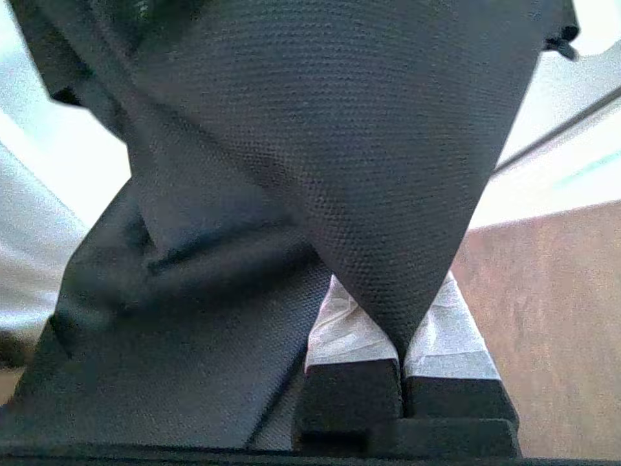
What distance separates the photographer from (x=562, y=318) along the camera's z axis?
0.994 metres

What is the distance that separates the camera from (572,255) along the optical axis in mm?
1064

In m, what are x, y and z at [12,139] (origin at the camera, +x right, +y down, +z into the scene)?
(-0.252, -0.079, 0.379)

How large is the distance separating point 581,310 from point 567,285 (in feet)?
0.227

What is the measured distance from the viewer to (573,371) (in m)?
0.951

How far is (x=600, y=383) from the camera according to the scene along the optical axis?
0.956 m

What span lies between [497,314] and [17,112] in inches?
37.49

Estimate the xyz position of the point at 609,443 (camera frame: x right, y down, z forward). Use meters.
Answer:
(0.693, 0.488, 0.905)

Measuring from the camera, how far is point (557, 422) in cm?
89.9

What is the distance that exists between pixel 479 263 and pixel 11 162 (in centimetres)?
91.4

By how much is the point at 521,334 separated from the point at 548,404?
0.166 m

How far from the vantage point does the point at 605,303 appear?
1039 millimetres

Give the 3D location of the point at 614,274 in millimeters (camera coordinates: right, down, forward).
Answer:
(832, 114, 1074)

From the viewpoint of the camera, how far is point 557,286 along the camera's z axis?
3.349ft

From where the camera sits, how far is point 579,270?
1.054 m

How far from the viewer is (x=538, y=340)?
0.959 meters
